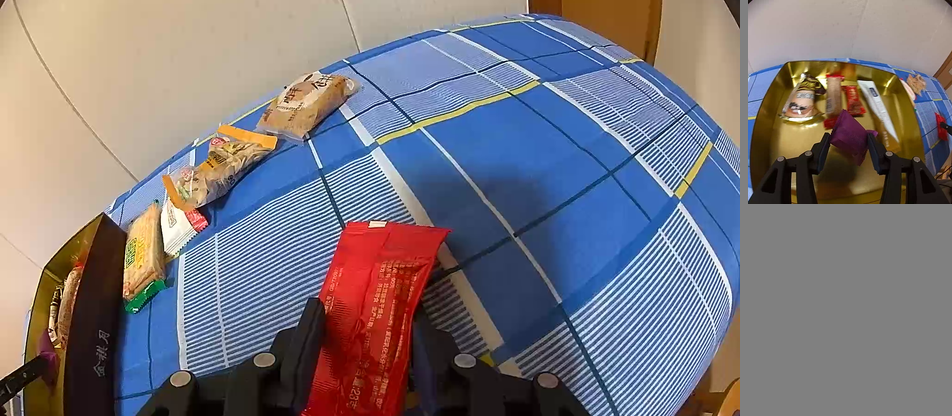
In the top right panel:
The camera is separated from the gold-brown wrapped snack near column 802, row 97 by 6.0 inches.
The depth offset of the small red bar near column 854, row 100 relative to the purple snack packet near column 849, row 135 is 3.0 inches.
Out of the long brown bar near column 833, row 95 and the point at column 869, row 144, closest to the camera is the point at column 869, row 144.
The distance from the small red bar near column 854, row 100 to the long brown bar near column 833, row 95 is 1.6 inches.
The distance from the gold-brown wrapped snack near column 802, row 97 to the purple snack packet near column 849, row 135 is 4.2 inches.
Measured from the camera, the white packet near column 877, row 105 is 7.4 inches away.
The image puts the point at column 789, row 147 at a depth of 4.9 inches.
Going straight from the white packet near column 877, row 105 to the point at column 877, row 124 covers 1.6 inches.
